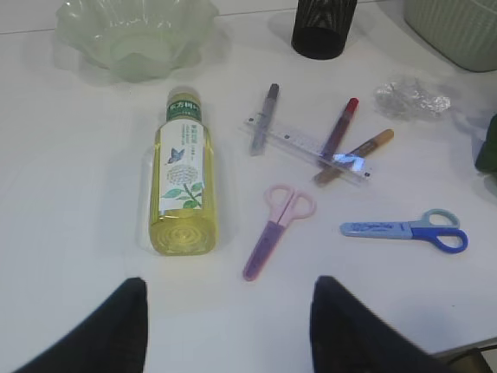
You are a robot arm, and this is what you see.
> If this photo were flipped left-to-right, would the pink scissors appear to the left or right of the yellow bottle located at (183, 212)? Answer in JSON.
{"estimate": "left"}
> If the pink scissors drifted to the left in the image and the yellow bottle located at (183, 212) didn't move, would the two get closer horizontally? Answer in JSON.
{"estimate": "yes"}
